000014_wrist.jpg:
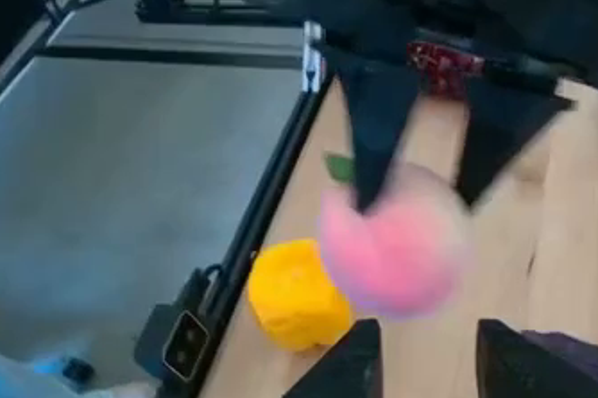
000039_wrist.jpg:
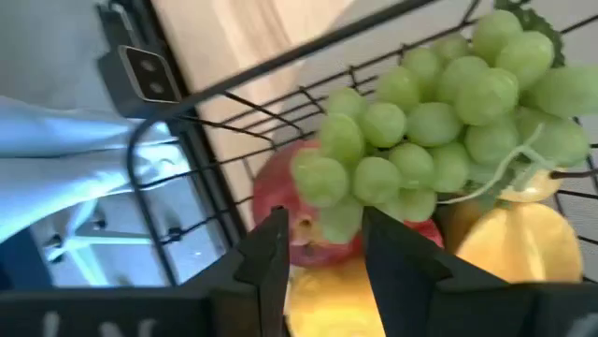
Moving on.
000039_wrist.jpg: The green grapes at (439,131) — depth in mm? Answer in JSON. {"result_mm": 109}
